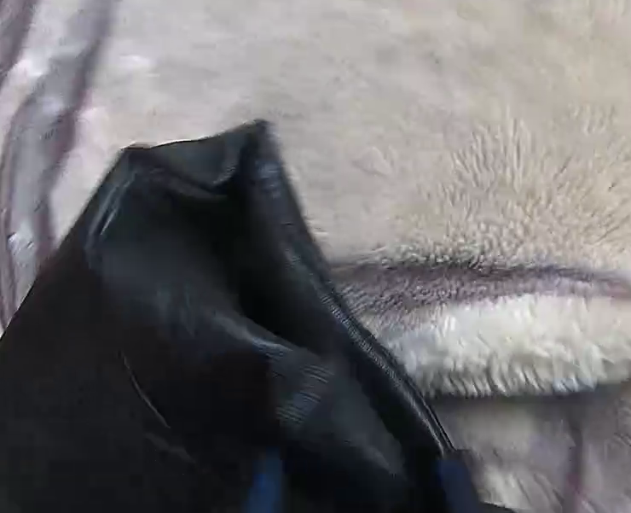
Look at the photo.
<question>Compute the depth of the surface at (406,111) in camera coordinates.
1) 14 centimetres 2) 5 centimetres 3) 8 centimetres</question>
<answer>1</answer>
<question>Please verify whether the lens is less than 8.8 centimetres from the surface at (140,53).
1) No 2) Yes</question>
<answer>1</answer>
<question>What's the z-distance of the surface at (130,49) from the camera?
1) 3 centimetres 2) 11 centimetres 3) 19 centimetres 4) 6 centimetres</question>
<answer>3</answer>
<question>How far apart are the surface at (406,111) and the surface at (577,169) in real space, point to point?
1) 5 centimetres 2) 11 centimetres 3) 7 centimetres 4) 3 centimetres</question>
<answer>1</answer>
